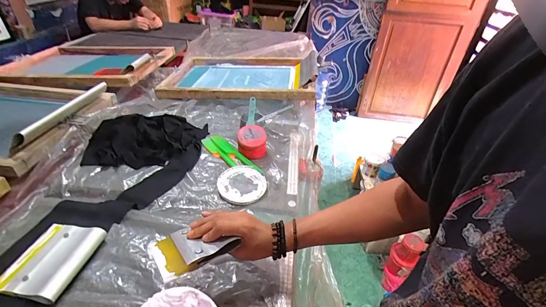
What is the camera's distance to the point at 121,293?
1.768ft

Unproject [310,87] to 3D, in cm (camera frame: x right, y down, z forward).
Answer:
(15.6, -27.2, 118.7)

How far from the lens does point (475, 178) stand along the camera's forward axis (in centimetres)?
23.9

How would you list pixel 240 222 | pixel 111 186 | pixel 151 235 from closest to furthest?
pixel 240 222
pixel 151 235
pixel 111 186

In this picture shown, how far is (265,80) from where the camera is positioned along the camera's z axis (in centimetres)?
139.3

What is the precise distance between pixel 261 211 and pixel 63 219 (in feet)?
1.517

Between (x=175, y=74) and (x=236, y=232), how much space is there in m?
1.184

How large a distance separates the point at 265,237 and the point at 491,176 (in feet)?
1.174

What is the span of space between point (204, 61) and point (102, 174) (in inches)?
39.52

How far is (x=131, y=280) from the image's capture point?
22.06 inches

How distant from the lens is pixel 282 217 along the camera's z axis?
727mm

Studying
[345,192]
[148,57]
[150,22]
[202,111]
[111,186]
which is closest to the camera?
[111,186]

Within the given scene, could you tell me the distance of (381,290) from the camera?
1510 millimetres

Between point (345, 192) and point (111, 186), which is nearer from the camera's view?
point (111, 186)

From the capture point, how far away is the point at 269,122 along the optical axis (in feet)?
3.585

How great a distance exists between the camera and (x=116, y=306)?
0.516m

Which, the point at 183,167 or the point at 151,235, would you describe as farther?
the point at 183,167

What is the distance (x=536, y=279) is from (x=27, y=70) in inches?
81.70

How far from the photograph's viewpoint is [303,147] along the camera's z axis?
1.028 m

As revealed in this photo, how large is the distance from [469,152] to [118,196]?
78.0 cm

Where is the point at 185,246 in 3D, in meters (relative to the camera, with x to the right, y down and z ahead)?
(-0.145, 0.153, 0.473)

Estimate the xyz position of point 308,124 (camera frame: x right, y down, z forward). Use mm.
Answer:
(132, -107, 1075)

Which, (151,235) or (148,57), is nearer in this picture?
(151,235)
